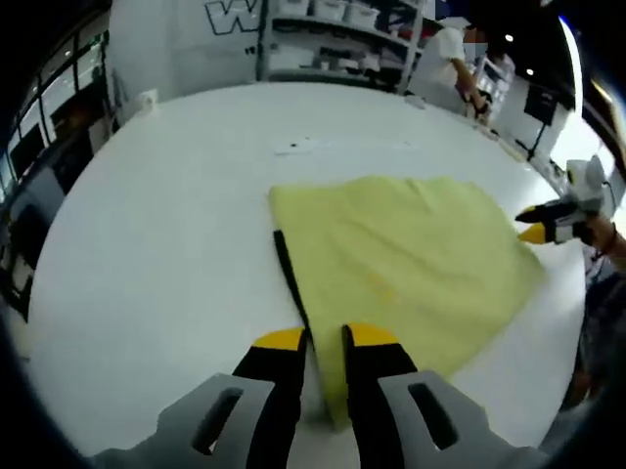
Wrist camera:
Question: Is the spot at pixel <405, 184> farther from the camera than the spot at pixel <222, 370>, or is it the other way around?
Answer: Farther: the spot at pixel <405, 184>

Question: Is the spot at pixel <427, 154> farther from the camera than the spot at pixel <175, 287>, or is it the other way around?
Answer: Farther: the spot at pixel <427, 154>

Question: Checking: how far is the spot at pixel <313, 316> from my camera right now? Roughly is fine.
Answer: It's roughly 13 cm from the lens.

